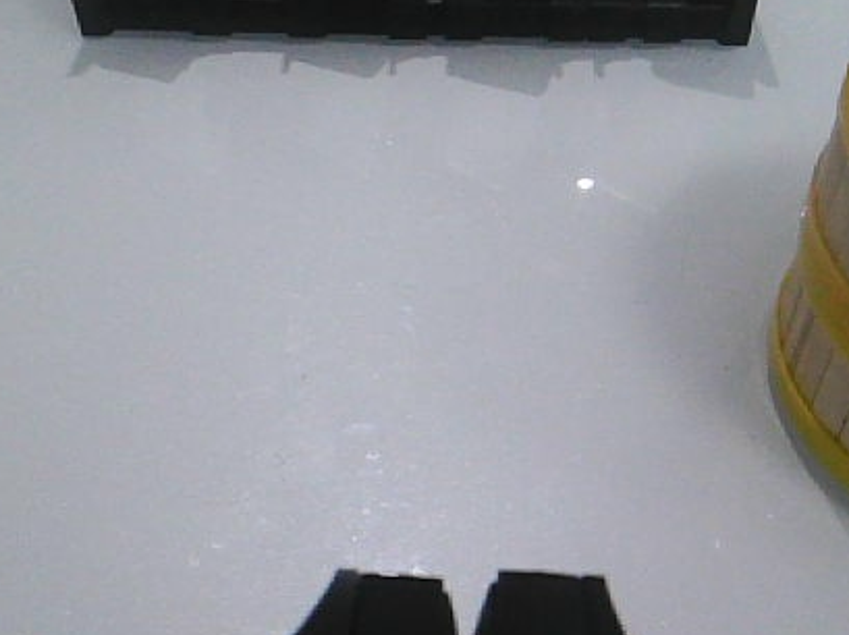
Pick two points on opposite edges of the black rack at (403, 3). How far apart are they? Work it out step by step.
True span ≈ 40.0 cm
Edges: (73, 6), (754, 6)
Span in pixels = 754 − 73 = 681 px
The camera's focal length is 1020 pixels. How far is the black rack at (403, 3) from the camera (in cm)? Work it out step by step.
Depth = focal length × true span ÷ span in pixels = 1020 × 40.0 ÷ 681 = 59.9 cm
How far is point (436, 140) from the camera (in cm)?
55.2
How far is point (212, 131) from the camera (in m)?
0.55
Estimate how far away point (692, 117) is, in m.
0.57
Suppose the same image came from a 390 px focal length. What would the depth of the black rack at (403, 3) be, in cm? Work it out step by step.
Depth = focal length × true span ÷ span in pixels = 390 × 40.0 ÷ 681 = 22.9 cm
